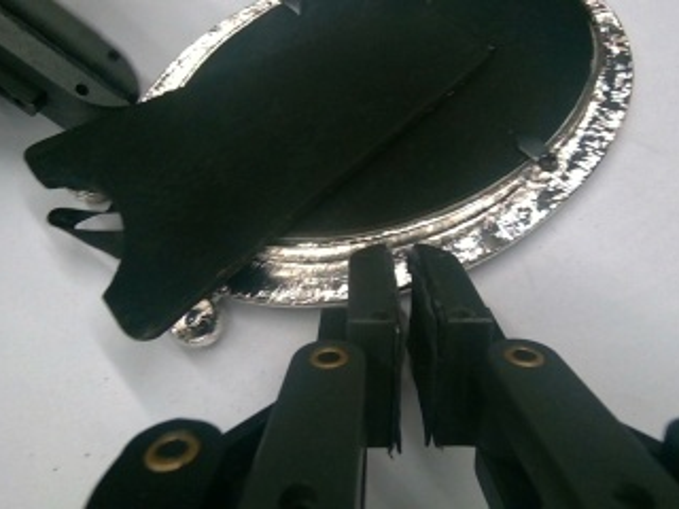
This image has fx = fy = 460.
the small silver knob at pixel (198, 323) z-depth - 10.8 cm.
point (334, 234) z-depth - 10.3 cm.
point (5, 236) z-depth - 12.9 cm.
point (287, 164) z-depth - 11.9 cm.
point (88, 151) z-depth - 12.2 cm.
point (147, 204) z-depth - 11.4 cm.
